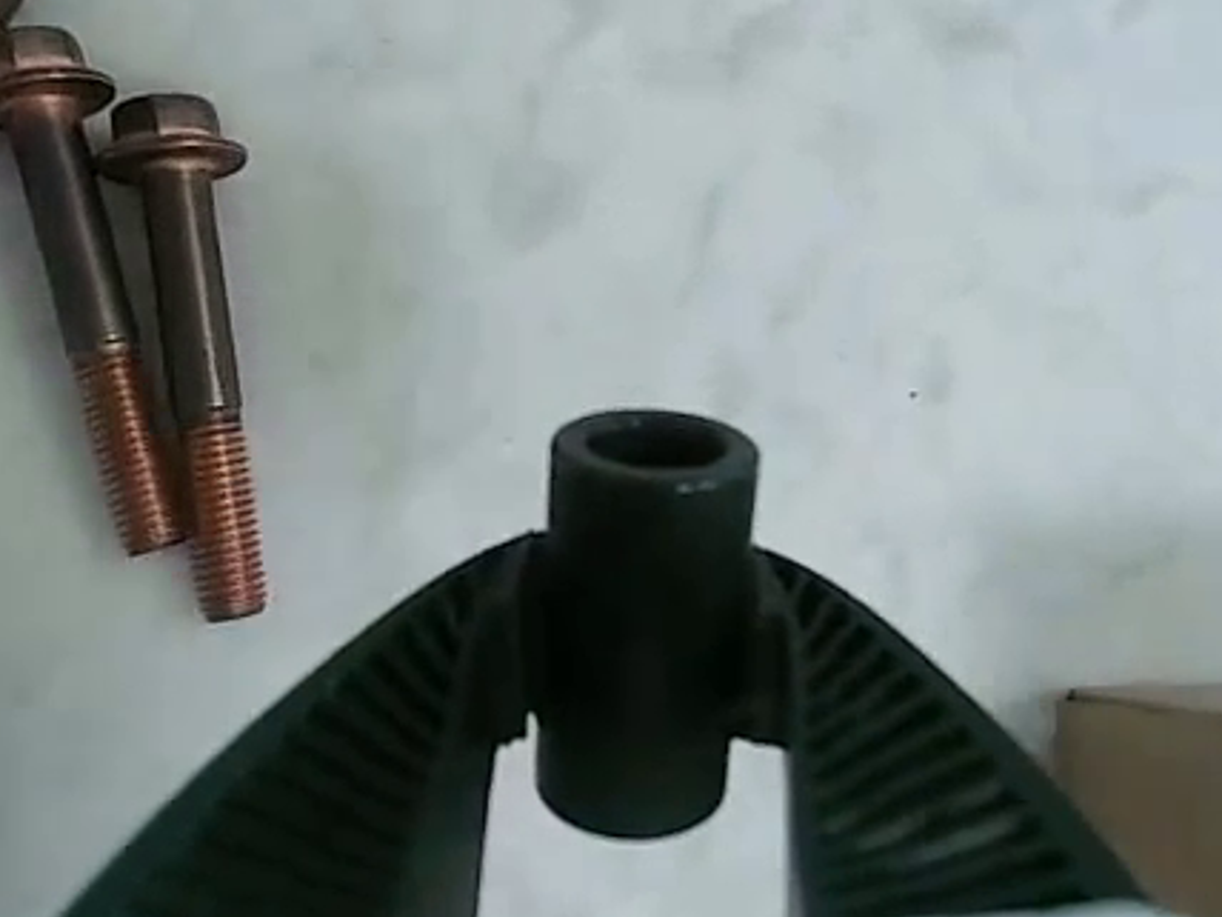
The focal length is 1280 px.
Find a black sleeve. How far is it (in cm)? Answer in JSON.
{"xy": [649, 507], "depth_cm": 11.6}
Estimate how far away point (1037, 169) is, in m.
0.232
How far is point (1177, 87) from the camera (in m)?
0.243
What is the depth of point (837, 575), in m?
0.211
